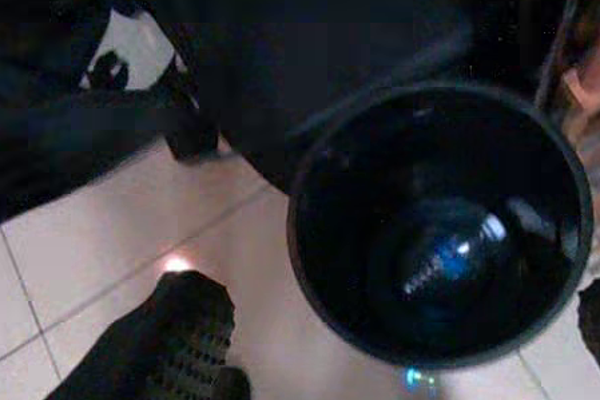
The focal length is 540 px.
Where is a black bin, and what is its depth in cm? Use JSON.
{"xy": [440, 225], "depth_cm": 63.6}
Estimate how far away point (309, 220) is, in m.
0.465
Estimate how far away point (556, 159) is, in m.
0.425
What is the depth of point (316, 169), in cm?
45.3
